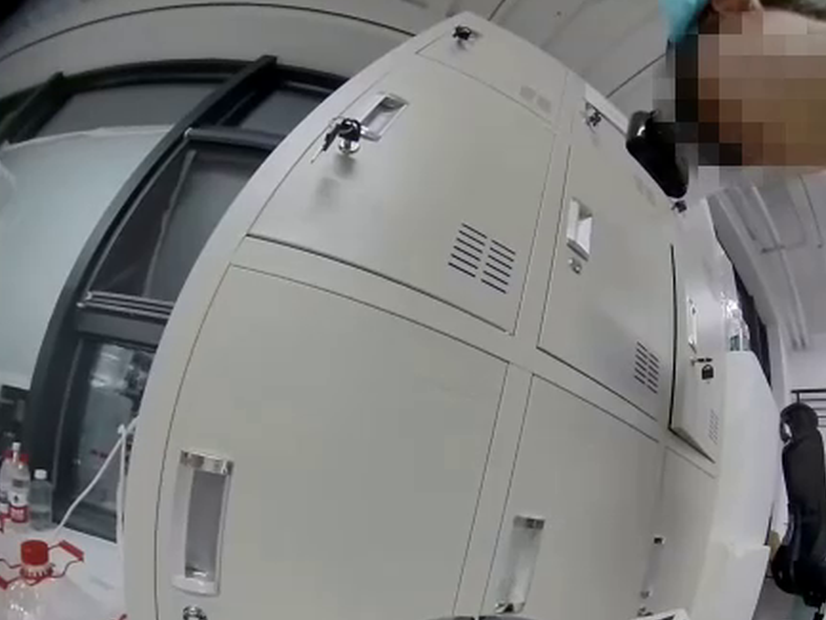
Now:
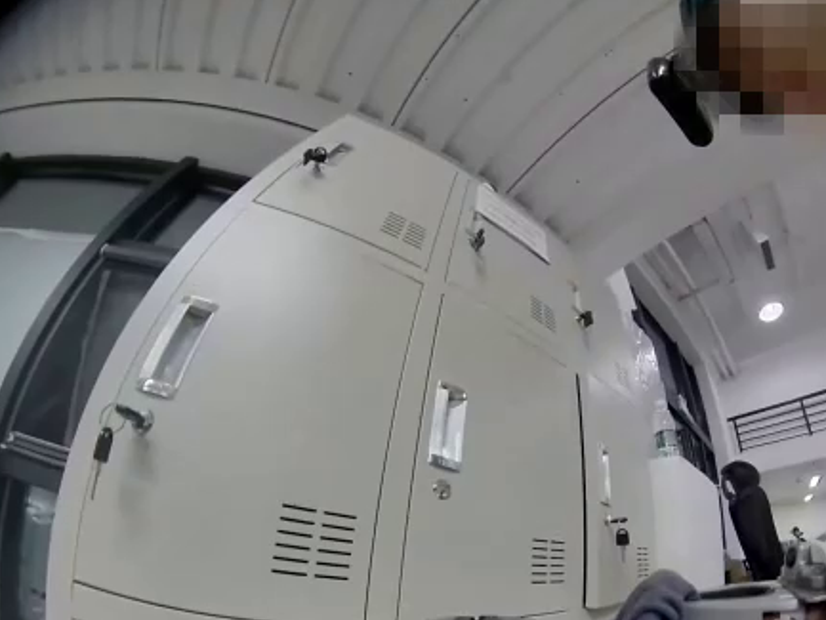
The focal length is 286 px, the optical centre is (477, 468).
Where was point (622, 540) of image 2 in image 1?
[707, 375]
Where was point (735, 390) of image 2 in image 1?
[804, 362]
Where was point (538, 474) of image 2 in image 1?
[642, 297]
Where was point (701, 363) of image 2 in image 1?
[774, 325]
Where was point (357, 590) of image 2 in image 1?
[512, 306]
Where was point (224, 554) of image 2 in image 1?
[412, 240]
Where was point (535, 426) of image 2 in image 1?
[640, 262]
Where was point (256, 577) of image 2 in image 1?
[436, 264]
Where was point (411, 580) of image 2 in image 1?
[551, 319]
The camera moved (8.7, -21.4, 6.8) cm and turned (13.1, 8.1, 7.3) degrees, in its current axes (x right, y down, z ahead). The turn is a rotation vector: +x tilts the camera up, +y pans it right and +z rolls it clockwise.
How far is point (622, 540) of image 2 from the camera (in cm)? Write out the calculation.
Match in image 1: (707, 375)
Lens distortion: too large to triangulate
Estimated depth ≈ 40.9 cm
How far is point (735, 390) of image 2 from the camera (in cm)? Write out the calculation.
Match in image 1: (804, 362)
Lens distortion: too large to triangulate
Estimated depth ≈ 453.2 cm
